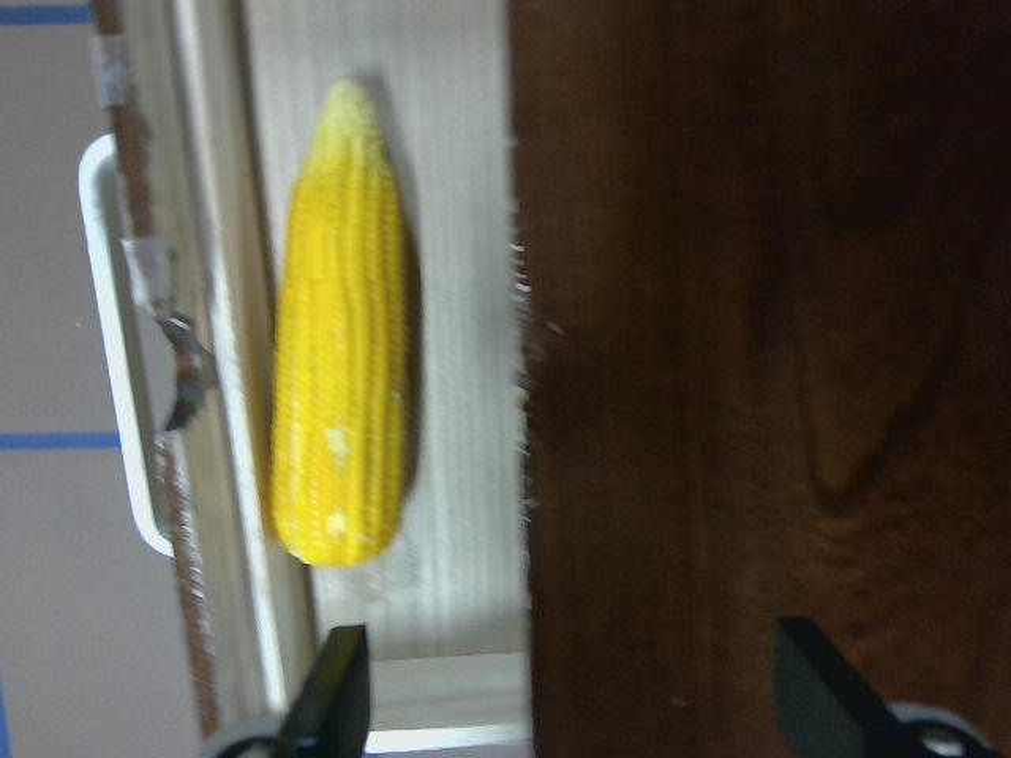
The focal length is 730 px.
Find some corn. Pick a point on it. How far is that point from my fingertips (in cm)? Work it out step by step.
Where the fingertips would meet: pixel (566, 644), depth: about 16.0 cm
Corn: pixel (342, 330), depth: about 26.3 cm
Forward = object depth - fingertip depth = 26.3 - 16.0 = 10.3 cm
Right of the fingertips: about -7.3 cm
Down from the fingertips: about -7.6 cm
Straight-line distance = sqrt(forward^2 + right^2 + down^2) = sqrt(10.3^2 + (-7.3)^2 + (-7.6)^2) = 14.7 cm
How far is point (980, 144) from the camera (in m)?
0.212
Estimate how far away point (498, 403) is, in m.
0.303
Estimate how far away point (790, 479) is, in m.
0.229
